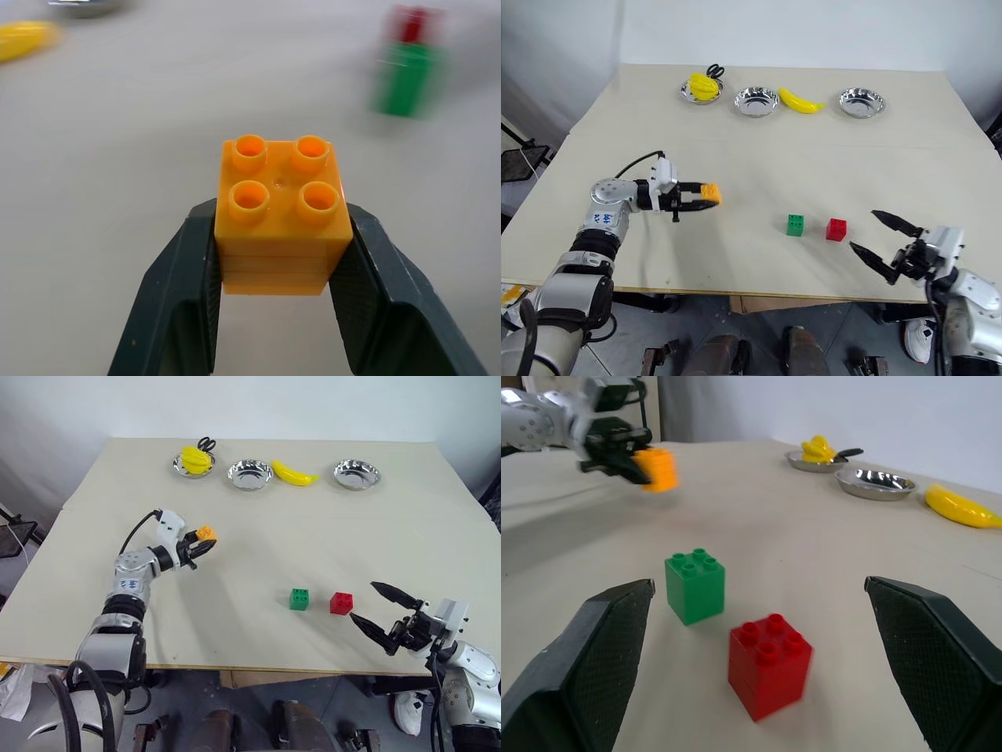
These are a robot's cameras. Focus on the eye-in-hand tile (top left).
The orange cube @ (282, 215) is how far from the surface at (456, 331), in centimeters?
4.1 centimeters

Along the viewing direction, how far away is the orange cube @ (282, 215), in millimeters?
76 millimeters

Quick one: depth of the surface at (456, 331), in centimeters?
5.7 centimeters

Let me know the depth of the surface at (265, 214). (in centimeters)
7.5 centimeters

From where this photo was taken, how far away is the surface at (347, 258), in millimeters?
75 millimeters

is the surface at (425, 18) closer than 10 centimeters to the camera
no

